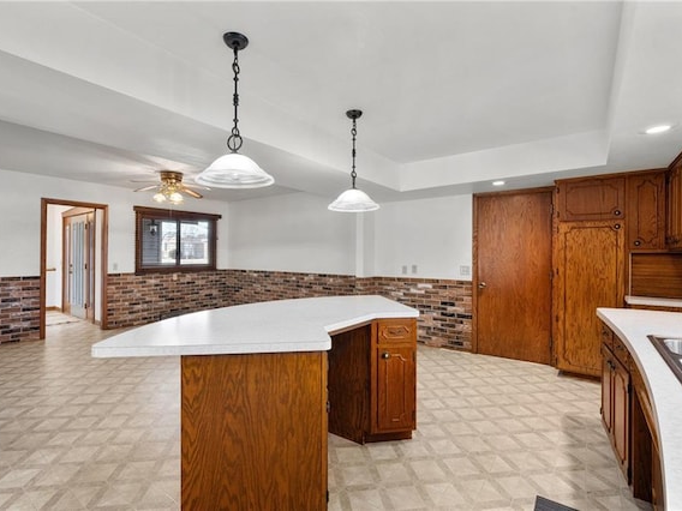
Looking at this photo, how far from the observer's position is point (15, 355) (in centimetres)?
423

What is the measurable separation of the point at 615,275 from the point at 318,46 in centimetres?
360

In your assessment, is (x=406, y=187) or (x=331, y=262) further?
(x=331, y=262)

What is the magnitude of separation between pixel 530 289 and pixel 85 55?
15.4 ft

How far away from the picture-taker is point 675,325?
226cm

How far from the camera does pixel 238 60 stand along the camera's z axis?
209 centimetres

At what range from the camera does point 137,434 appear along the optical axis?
2.49 meters

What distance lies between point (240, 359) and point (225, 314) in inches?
29.7

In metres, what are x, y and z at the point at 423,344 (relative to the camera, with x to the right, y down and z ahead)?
(1.16, 1.28, 5.06)

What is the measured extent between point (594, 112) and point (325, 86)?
218 centimetres

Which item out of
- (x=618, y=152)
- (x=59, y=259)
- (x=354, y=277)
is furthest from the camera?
(x=59, y=259)

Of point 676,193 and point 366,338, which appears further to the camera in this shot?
point 676,193

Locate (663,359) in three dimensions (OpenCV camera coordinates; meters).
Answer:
(1.46, 0.47, 1.65)

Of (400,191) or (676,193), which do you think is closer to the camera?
(676,193)

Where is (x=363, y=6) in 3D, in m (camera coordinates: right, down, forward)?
(0.10, -1.18, 1.67)

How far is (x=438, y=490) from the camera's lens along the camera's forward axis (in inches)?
79.1

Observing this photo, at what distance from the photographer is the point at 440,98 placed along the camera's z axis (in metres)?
2.67

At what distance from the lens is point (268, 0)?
162 centimetres

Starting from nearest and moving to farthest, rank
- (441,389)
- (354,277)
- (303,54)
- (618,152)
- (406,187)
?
(303,54) < (618,152) < (441,389) < (406,187) < (354,277)

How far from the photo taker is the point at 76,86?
175cm

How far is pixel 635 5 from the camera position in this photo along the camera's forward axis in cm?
131

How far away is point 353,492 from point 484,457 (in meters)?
0.94

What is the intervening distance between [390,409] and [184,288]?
548cm
